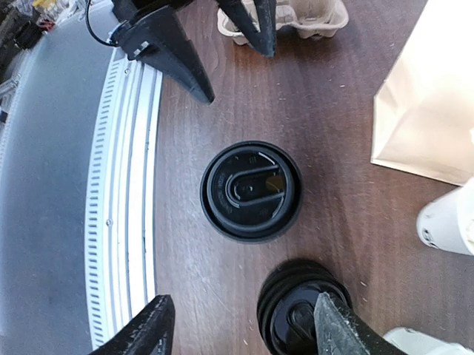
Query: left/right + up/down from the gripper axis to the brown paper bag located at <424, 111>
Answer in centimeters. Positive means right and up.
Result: [16.3, 6.8]
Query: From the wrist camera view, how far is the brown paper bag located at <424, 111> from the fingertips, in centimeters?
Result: 21.7
